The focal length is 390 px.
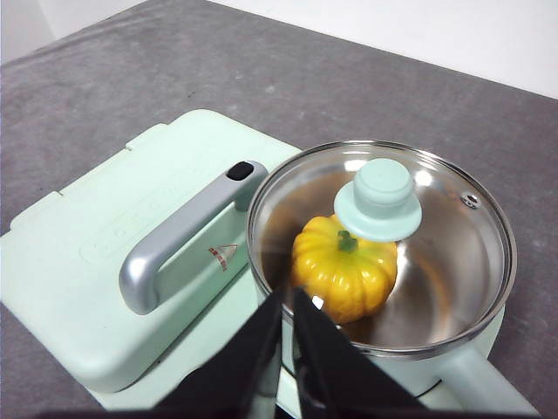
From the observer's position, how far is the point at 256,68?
65.6 cm

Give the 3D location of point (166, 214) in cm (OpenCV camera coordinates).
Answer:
(-9.8, 0.5, 32.5)

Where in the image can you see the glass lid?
[379, 240]

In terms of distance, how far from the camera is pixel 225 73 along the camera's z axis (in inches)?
25.45

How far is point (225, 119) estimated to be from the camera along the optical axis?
413 mm

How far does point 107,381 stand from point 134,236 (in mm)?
105

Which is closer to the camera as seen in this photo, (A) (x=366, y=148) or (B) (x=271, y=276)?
(B) (x=271, y=276)

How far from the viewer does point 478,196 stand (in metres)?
0.25

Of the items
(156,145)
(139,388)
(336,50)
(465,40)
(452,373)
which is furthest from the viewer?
(336,50)

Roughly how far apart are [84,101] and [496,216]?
0.59 meters

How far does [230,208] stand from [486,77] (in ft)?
1.65

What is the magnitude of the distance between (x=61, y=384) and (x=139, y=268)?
156 millimetres

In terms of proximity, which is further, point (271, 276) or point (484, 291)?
point (271, 276)

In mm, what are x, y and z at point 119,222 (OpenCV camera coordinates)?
(-135, 11, 321)

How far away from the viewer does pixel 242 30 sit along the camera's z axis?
75.2cm

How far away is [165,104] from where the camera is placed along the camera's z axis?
1.943 feet

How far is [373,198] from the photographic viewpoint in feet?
0.68

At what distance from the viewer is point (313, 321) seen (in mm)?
97
